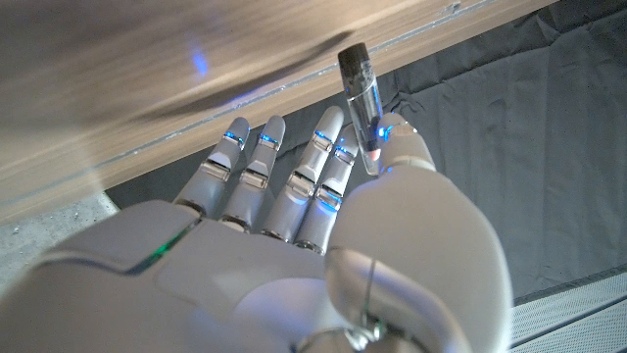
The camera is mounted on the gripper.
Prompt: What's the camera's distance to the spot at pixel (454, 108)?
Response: 0.586 meters

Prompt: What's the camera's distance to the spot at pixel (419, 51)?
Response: 0.345 meters

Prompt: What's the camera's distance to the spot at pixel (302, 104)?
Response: 0.397 meters

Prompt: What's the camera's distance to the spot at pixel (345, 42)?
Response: 0.150 meters

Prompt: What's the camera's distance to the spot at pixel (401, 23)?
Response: 0.159 meters

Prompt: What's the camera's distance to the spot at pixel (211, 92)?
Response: 0.139 meters

